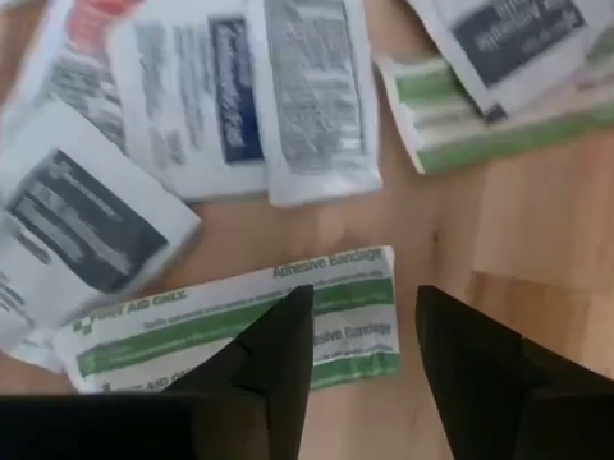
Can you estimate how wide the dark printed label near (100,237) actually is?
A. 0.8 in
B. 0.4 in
A.
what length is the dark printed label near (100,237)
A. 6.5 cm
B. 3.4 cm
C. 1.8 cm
B.
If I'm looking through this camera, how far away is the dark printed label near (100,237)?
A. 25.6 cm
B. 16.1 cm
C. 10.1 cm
C.
